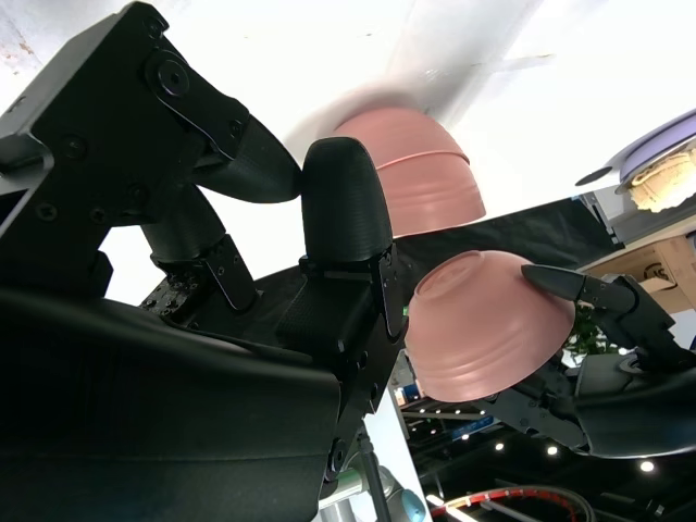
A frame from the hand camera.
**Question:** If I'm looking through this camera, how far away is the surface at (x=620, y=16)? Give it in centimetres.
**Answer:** about 31.1 centimeters

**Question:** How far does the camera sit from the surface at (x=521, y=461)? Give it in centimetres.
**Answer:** about 514.4 centimeters

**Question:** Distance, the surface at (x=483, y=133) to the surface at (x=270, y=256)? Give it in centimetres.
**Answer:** about 29.2 centimeters

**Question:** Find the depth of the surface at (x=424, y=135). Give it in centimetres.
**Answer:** about 27.9 centimeters

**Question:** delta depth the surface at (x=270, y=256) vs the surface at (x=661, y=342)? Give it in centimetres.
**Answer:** about 30.6 centimeters

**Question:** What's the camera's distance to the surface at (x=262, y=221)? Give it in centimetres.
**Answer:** about 43.2 centimeters

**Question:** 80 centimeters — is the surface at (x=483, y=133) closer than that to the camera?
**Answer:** yes

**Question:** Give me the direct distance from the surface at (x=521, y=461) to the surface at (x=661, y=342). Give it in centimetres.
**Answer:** about 575.0 centimeters

